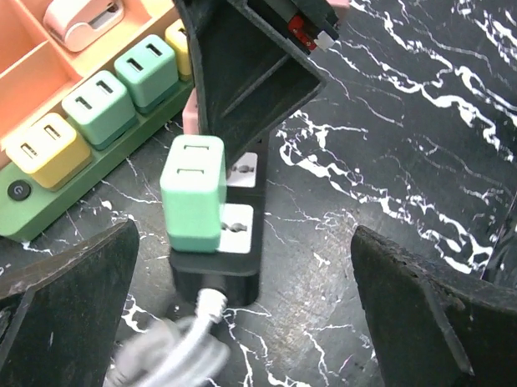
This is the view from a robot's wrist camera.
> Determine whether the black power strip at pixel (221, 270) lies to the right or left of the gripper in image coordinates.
left
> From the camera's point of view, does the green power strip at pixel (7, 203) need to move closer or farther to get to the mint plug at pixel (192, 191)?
closer
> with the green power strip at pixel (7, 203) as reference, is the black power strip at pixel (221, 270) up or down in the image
down
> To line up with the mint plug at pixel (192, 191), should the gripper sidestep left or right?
left
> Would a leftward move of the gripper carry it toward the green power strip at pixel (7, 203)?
yes
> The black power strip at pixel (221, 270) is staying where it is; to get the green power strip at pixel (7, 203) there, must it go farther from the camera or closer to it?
closer
